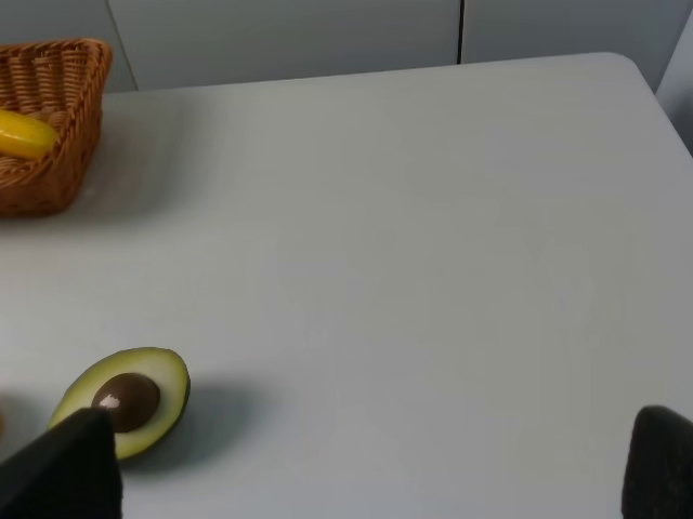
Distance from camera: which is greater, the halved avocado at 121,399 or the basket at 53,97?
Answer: the basket
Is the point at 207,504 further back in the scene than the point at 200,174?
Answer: nope
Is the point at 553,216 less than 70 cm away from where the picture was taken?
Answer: yep
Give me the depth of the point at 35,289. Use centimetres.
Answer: about 51.0 cm
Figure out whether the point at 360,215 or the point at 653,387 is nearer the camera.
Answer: the point at 653,387
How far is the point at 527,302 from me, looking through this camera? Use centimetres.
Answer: about 46.9 cm
